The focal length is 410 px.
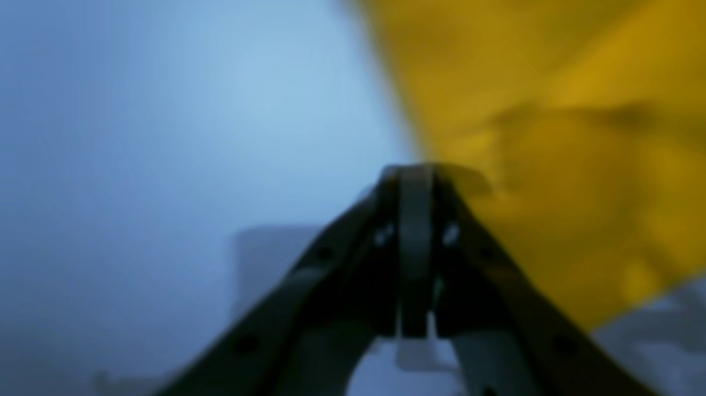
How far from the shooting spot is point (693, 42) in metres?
0.120

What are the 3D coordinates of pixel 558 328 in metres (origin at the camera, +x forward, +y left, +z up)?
(0.063, -0.034, -0.022)

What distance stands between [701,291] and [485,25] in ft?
0.424

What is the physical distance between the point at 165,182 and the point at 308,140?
5.5 cm

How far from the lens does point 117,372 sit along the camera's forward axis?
0.180 meters

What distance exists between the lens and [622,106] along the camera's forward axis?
0.128 metres

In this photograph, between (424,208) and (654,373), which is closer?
(424,208)

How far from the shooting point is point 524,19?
127 millimetres

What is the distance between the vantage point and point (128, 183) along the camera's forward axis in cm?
16.0

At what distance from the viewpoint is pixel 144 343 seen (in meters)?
0.176

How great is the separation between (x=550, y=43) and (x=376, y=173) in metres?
0.072

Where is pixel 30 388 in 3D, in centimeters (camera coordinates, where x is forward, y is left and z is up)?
(18.5, 13.2, -8.0)

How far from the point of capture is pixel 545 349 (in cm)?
5.8

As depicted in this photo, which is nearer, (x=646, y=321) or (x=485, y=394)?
(x=485, y=394)

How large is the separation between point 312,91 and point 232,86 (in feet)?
0.089

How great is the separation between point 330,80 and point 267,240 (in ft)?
0.206

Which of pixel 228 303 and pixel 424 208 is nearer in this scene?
pixel 424 208

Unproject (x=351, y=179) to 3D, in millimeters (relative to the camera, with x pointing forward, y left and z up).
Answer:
(147, 0, 7)

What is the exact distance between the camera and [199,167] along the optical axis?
155mm

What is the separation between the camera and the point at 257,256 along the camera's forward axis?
16.1 centimetres

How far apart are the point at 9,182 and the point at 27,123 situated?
0.92 inches
